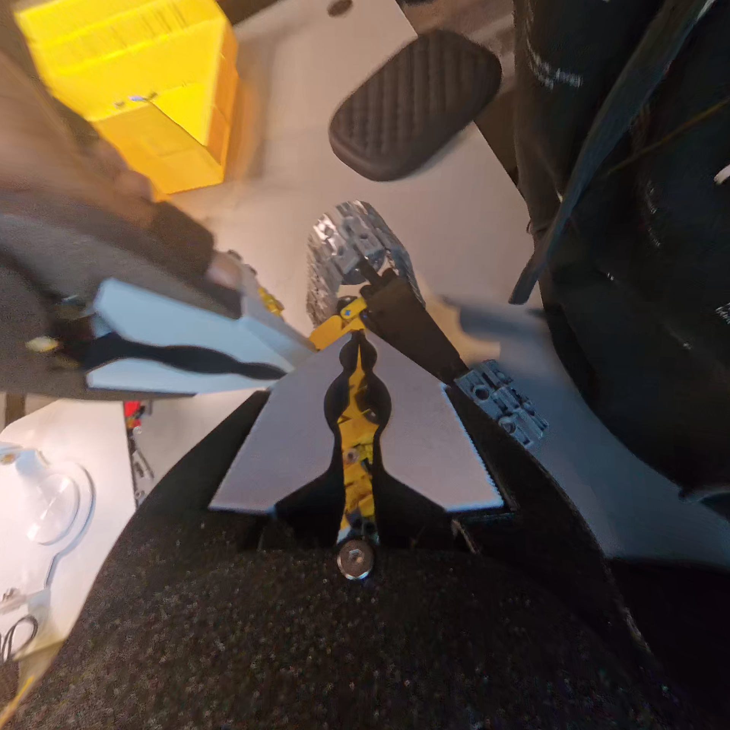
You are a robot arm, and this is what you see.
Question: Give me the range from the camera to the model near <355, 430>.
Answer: 0.162 metres.

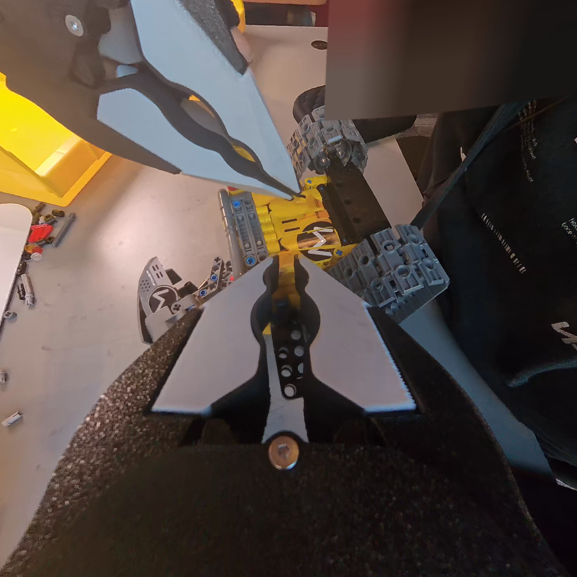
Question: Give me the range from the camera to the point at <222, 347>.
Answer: 0.081 metres.

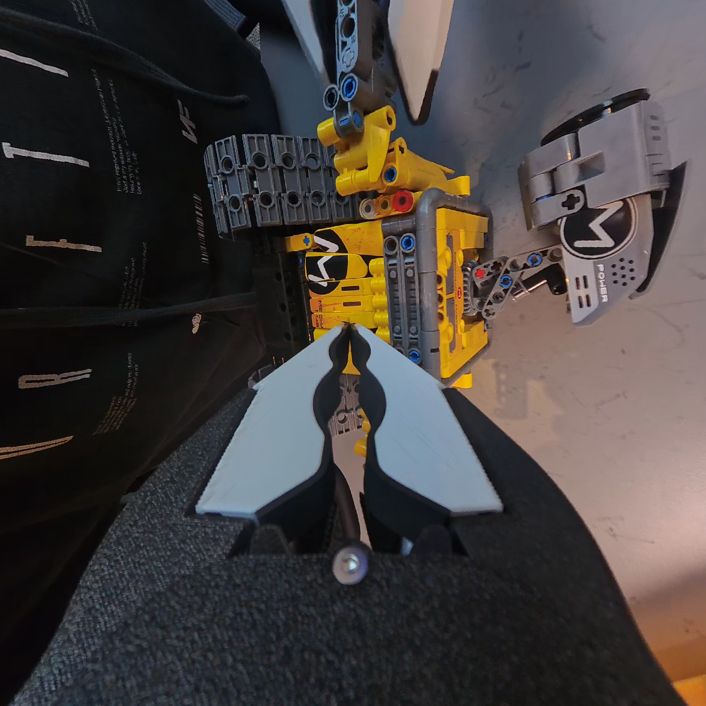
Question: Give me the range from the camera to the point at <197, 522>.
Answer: 0.061 metres.

